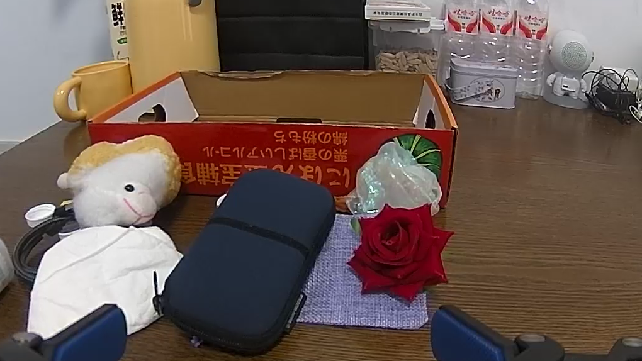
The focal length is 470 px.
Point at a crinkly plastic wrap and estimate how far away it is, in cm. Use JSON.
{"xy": [396, 178], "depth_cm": 32.3}
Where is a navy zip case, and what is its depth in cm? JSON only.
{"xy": [255, 266], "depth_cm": 26.2}
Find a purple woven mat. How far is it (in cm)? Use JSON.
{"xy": [362, 304], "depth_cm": 26.7}
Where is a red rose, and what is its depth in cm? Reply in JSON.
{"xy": [399, 251], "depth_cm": 25.6}
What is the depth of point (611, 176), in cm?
43.0
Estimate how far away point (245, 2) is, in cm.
72.5
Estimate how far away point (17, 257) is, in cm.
30.9
